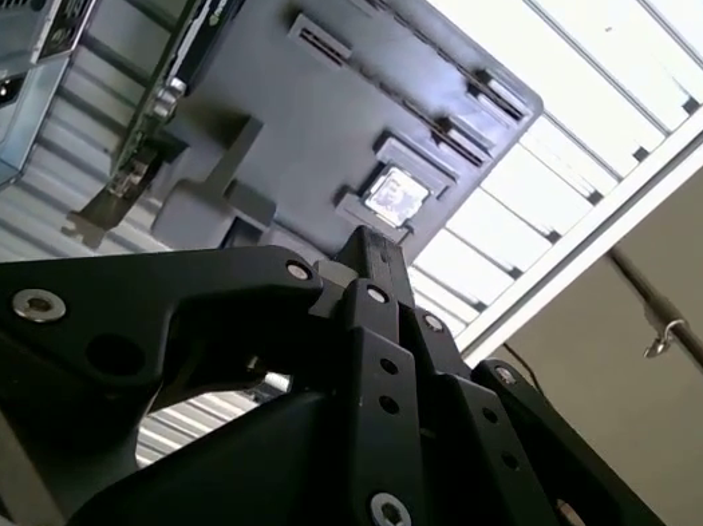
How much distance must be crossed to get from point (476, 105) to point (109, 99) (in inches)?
9.35

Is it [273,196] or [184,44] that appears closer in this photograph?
[184,44]

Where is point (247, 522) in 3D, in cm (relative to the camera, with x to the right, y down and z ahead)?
(-1.2, 3.0, 6.0)

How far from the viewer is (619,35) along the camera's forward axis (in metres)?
0.323

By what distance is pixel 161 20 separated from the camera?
32.3cm

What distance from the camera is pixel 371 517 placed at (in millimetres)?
60

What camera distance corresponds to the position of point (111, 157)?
36.6 cm

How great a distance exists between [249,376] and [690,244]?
4.141 feet

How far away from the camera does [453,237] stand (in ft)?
1.291

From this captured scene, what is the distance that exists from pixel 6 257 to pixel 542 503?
17.60 inches

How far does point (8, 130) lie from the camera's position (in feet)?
1.129

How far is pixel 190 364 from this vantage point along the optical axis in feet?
0.313

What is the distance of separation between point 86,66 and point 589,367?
4.940ft

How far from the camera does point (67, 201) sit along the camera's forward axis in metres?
0.383

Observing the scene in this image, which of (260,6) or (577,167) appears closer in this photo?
(260,6)

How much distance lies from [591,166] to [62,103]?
0.358 meters

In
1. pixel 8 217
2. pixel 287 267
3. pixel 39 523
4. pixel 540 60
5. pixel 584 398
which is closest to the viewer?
pixel 39 523

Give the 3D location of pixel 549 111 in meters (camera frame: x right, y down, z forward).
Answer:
(0.129, -0.098, 0.346)

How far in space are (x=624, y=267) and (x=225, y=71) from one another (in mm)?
520

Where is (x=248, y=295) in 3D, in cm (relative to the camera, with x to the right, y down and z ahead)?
(-1.9, 0.6, 9.7)

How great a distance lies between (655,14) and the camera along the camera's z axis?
317 mm

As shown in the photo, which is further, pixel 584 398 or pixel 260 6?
pixel 584 398

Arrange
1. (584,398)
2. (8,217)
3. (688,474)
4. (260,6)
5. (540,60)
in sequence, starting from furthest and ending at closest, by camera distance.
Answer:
(688,474) → (584,398) → (8,217) → (540,60) → (260,6)
